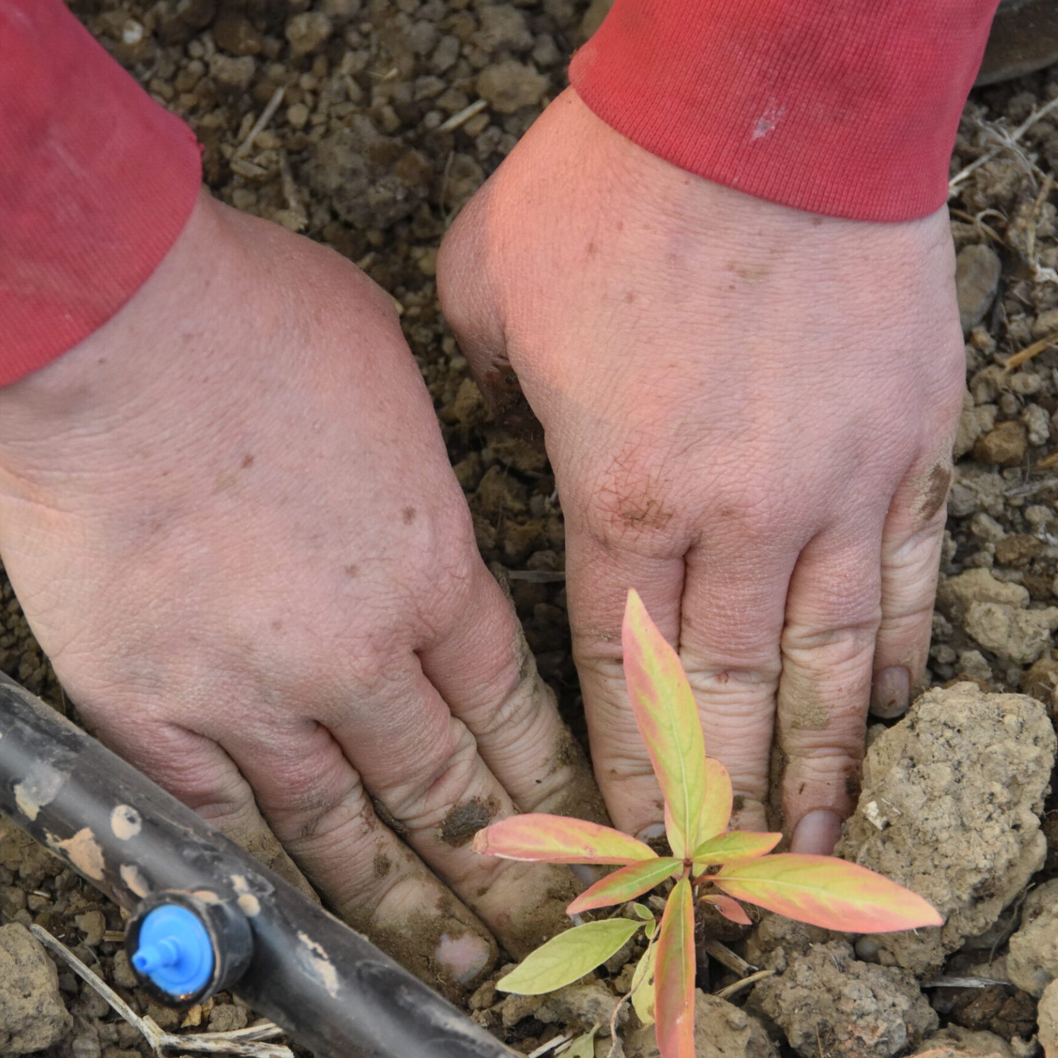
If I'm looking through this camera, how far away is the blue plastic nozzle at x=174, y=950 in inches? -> about 15.0 in
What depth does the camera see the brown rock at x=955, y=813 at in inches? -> about 17.2 in
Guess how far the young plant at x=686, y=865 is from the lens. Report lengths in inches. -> about 16.1 in
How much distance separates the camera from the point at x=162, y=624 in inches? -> about 17.6 in
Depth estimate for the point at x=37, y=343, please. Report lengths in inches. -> about 16.0 in
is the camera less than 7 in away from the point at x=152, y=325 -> no
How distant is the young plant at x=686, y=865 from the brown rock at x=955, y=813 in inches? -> about 2.7 in
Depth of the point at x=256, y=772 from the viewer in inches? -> about 18.5 in
